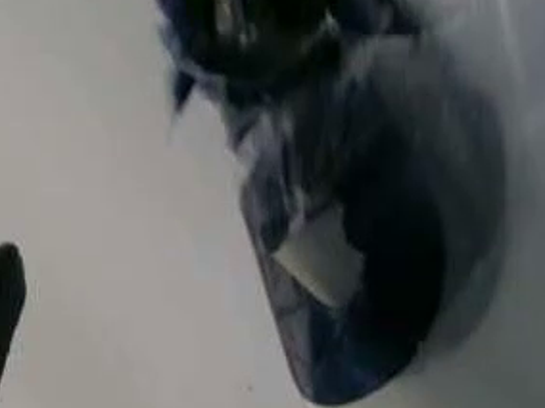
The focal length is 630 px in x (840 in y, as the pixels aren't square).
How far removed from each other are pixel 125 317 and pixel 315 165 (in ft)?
0.551

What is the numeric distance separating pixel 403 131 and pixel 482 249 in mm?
29

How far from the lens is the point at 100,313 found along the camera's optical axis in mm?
307

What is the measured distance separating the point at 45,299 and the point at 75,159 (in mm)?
86

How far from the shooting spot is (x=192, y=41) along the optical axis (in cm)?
17.3

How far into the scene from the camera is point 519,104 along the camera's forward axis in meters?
0.149

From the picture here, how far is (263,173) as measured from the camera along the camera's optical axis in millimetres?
163

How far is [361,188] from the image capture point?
6.22 inches

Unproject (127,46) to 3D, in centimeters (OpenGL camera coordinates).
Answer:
(-5.4, 4.4, -23.2)

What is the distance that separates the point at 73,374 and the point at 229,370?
0.386ft

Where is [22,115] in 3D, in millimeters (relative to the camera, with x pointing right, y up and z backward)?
(-114, 30, -277)

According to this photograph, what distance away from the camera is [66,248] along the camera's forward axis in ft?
0.982

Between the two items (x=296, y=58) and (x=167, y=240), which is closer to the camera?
(x=296, y=58)

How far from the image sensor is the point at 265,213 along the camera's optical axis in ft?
0.534

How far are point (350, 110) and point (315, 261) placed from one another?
3.0 centimetres

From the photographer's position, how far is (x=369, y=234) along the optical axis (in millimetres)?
159

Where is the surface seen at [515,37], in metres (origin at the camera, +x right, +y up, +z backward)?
(0.054, 0.028, -0.147)

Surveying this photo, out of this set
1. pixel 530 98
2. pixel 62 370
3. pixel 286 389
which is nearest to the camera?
pixel 530 98

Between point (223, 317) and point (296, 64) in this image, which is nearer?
point (296, 64)

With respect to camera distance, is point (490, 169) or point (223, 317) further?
point (223, 317)

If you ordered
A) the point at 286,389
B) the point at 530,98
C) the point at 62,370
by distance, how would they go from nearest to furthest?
the point at 530,98 < the point at 286,389 < the point at 62,370

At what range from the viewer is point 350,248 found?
159 mm
